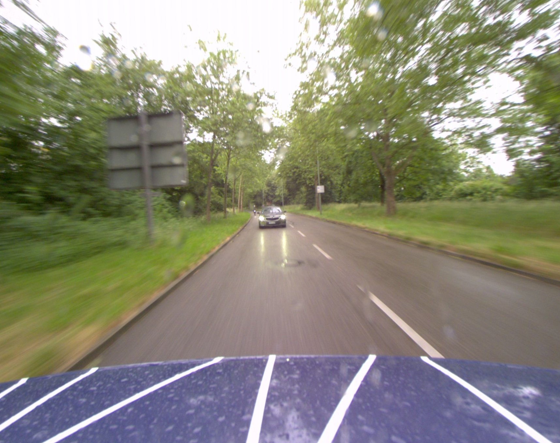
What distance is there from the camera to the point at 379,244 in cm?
1222

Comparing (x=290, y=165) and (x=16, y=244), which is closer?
(x=16, y=244)

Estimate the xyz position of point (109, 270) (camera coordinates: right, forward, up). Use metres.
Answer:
(-4.08, 7.06, -1.16)

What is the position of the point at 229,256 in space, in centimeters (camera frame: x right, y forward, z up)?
(-173, 1005, -116)

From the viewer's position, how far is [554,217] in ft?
33.3

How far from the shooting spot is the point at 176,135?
963cm

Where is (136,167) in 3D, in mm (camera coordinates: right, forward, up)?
(-4833, 9784, 1823)

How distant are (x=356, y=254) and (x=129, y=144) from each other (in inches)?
330

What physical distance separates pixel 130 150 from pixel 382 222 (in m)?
14.7

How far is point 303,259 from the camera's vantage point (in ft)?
29.9

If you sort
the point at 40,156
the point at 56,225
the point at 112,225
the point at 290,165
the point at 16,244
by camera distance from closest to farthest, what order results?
1. the point at 16,244
2. the point at 56,225
3. the point at 112,225
4. the point at 40,156
5. the point at 290,165

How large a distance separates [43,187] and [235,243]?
7.80m

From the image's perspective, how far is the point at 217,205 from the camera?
37.1 metres

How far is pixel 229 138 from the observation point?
20574 mm

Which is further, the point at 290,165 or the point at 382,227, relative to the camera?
the point at 290,165

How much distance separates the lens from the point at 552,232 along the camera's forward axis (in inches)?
355

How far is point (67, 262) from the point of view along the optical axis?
7.81 m

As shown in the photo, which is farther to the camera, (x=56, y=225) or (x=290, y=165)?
(x=290, y=165)

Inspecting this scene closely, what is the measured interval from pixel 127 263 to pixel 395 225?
13.6 m

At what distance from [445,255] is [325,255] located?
136 inches

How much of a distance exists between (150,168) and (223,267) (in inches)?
173

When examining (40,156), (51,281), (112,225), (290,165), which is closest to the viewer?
(51,281)

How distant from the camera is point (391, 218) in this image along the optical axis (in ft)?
67.2
